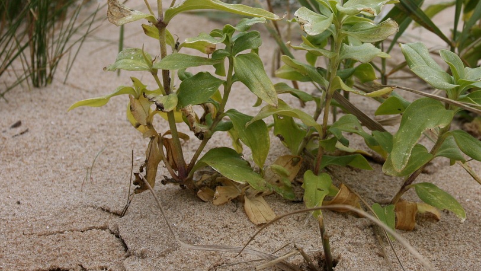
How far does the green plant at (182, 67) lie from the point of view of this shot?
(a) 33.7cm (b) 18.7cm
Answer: (a) 33.7cm
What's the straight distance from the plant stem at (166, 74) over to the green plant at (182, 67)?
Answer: 1.6cm.
